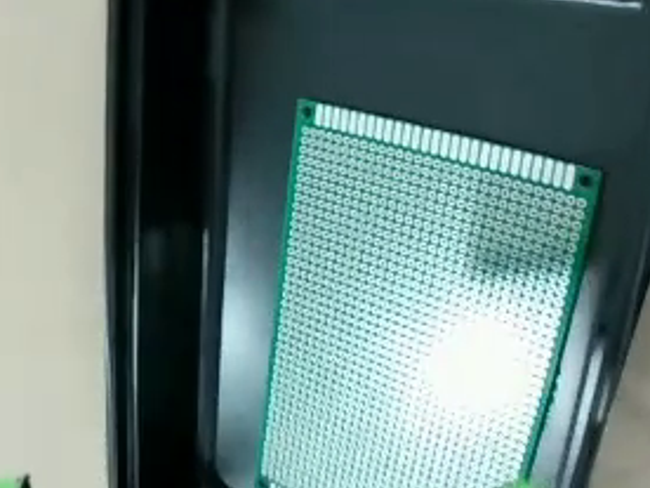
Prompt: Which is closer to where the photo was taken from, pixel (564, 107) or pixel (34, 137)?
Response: Pixel (564, 107)

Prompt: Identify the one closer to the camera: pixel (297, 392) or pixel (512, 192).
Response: Pixel (512, 192)

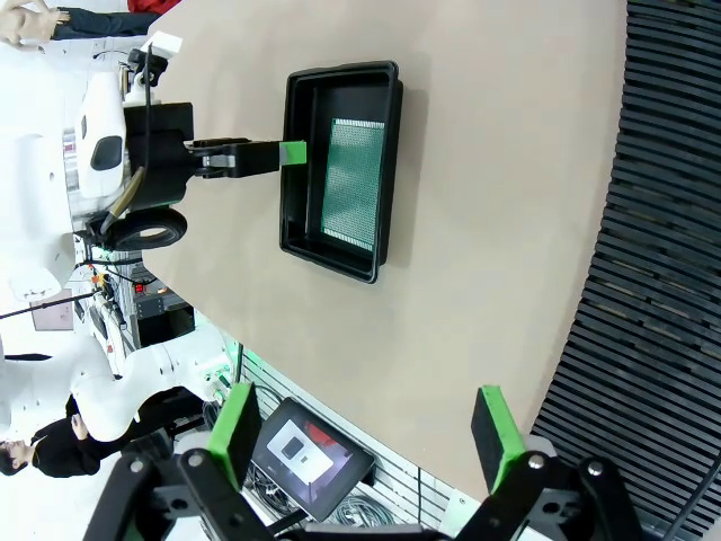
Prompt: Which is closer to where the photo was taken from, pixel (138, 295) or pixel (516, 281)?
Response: Pixel (516, 281)

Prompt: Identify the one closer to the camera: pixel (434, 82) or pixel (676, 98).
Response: Pixel (676, 98)

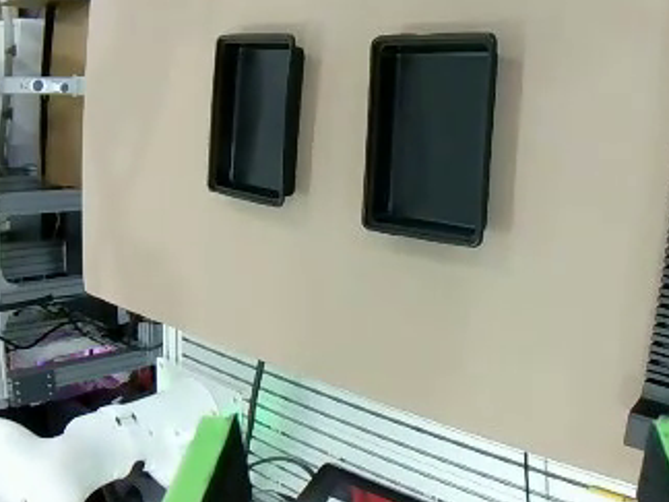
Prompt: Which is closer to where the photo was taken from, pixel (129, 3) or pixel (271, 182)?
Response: Pixel (271, 182)

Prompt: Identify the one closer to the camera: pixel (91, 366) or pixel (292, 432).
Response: Pixel (292, 432)

